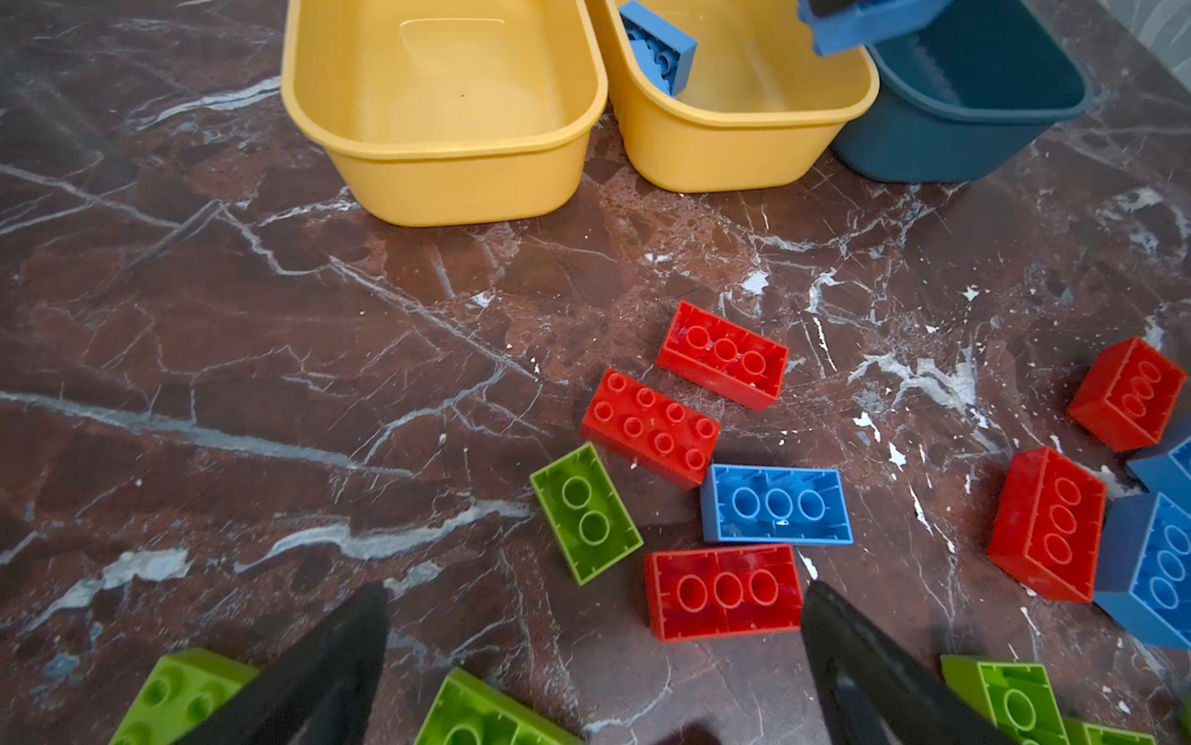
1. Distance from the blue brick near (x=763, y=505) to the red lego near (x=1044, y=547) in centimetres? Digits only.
14.0
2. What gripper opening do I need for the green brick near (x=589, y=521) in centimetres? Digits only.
3.2
